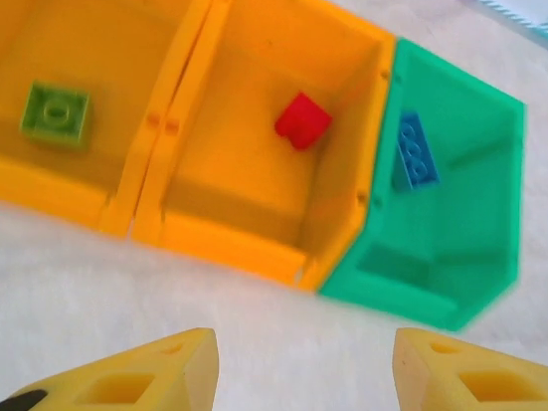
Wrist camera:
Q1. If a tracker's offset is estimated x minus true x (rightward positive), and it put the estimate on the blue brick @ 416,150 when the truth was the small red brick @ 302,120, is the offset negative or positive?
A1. positive

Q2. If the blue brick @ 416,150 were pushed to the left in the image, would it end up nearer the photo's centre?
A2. yes

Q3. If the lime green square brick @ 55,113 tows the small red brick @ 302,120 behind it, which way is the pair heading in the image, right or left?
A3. left

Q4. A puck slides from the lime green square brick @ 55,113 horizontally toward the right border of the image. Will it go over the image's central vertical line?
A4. yes

